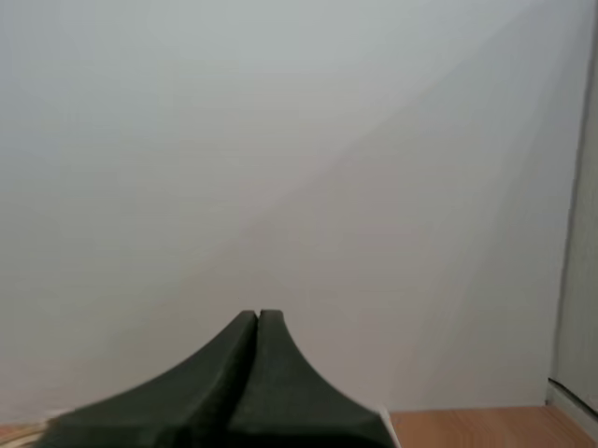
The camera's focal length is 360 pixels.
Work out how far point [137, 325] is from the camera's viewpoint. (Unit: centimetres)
roughly 50.7cm
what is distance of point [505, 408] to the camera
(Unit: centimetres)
roughly 57.2cm
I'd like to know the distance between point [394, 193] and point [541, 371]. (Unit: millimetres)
roughly 377mm
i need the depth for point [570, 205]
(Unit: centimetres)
roughly 52.8cm
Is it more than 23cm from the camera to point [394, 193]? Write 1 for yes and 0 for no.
1
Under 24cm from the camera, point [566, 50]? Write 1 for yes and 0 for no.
0
